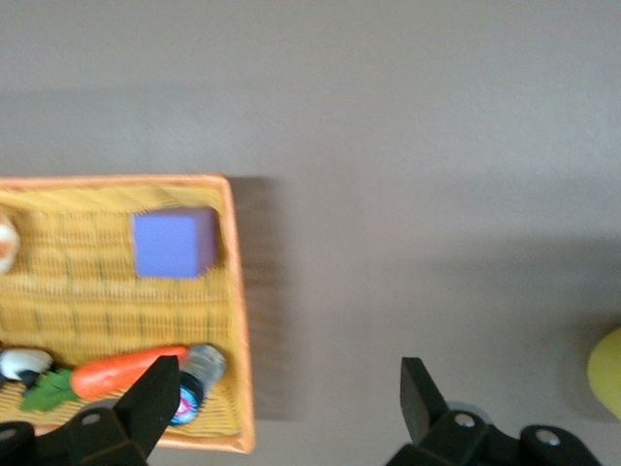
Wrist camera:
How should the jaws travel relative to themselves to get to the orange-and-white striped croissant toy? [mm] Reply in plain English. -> Move the gripper 323 mm left, 39 mm up and 248 mm forward.
